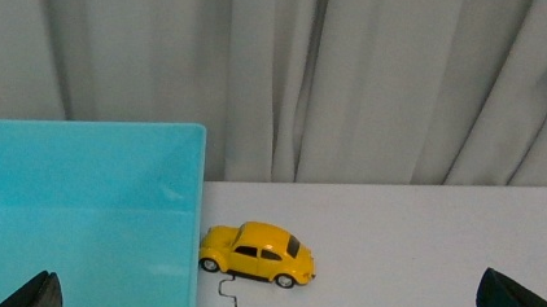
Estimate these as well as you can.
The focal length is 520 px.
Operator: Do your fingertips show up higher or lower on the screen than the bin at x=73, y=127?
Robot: Lower.
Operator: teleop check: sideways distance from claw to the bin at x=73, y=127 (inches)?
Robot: 5.8 inches to the left.
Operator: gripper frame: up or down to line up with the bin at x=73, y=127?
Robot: Down.
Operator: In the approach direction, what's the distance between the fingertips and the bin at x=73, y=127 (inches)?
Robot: 15.0 inches.
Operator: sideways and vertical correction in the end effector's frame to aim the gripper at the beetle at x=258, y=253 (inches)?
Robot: 1.2 inches to the right, then 8.9 inches down.
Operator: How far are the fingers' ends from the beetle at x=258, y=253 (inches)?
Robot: 14.2 inches.
